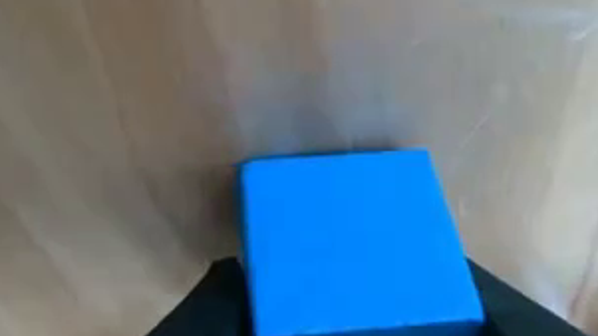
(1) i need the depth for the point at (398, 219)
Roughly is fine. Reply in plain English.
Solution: From the viewpoint of this photo, the point at (398, 219) is 90 millimeters away.
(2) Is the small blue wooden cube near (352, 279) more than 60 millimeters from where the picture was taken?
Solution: yes
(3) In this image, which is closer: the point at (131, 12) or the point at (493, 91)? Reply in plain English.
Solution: Measured from the camera, the closer of the point at (131, 12) and the point at (493, 91) is the point at (131, 12).
